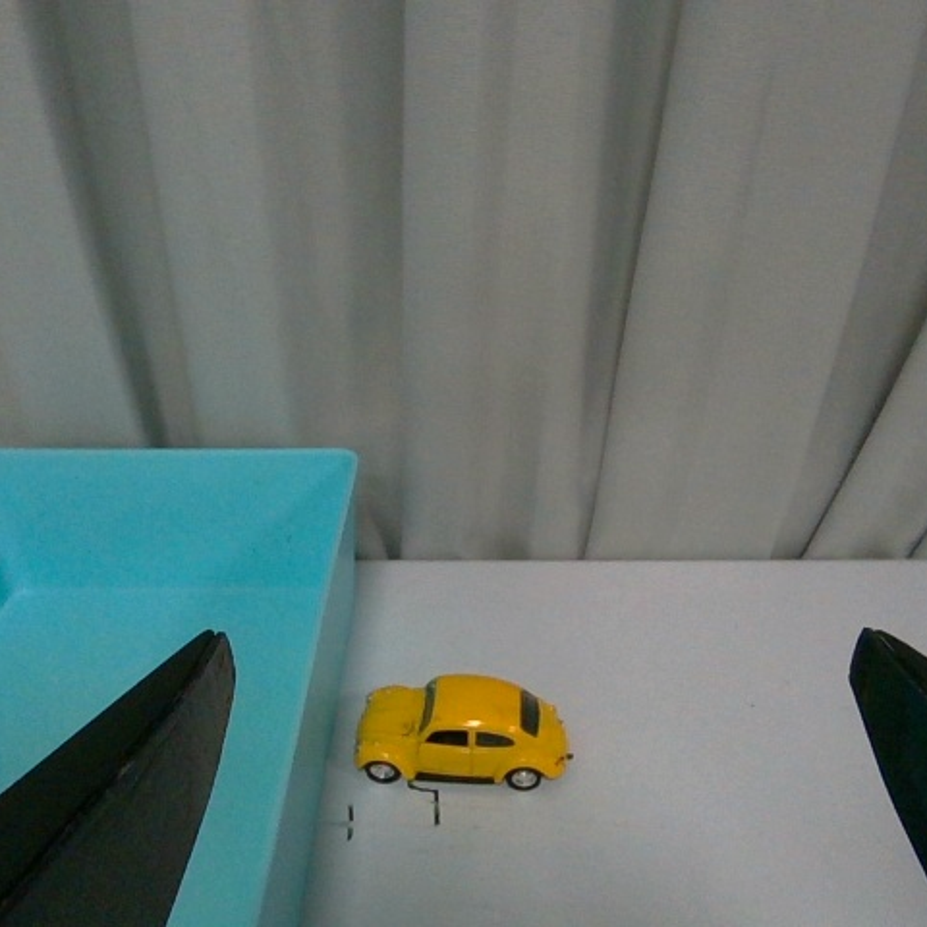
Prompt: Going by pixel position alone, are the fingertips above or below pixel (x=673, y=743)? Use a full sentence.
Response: The fingertips appear above pixel (x=673, y=743) in the picture.

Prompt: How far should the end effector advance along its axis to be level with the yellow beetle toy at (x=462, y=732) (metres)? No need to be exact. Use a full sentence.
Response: In the pointing direction, the distance still to close between the jaws and the yellow beetle toy at (x=462, y=732) is 0.18 m.

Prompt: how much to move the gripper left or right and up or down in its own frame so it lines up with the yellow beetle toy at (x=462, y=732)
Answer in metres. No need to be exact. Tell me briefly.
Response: You'd move 0.01 m to the left and 0.22 m down.

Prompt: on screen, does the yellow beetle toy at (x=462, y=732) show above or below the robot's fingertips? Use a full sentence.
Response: The yellow beetle toy at (x=462, y=732) appears below the robot's fingertips in the photo.

